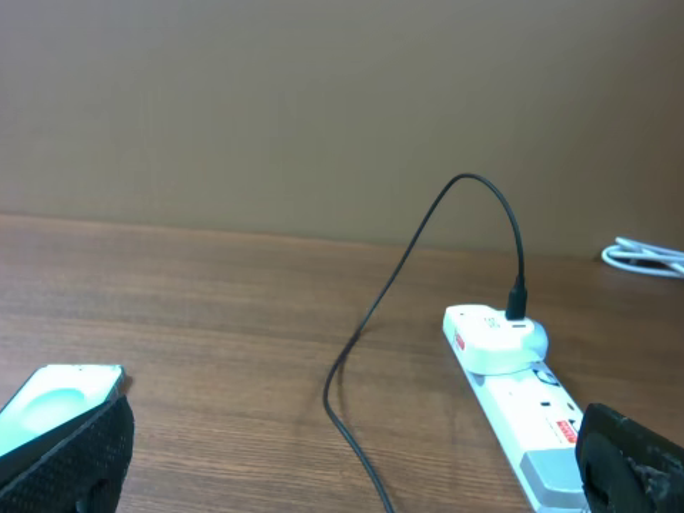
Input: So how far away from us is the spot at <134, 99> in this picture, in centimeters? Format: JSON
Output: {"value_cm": 59.6}
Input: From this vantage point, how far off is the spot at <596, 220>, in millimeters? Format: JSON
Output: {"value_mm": 625}
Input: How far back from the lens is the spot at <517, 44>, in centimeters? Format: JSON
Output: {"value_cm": 54.0}
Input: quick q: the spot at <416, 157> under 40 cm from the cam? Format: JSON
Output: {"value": false}
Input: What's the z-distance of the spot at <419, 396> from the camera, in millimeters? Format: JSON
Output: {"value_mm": 370}
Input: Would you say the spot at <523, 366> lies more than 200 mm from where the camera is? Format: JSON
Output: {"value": true}
